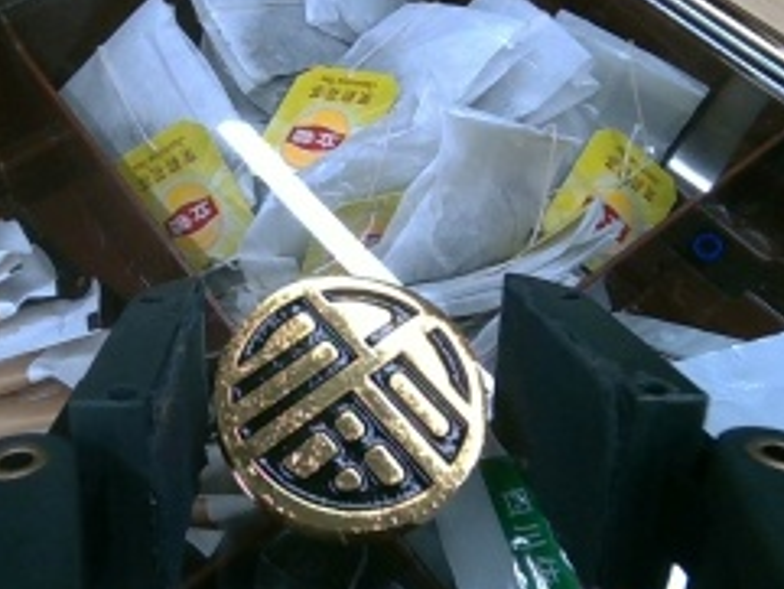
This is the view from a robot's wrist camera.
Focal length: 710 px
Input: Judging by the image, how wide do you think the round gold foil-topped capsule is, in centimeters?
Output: 2.8 centimeters
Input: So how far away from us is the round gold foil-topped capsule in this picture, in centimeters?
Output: 7.4 centimeters
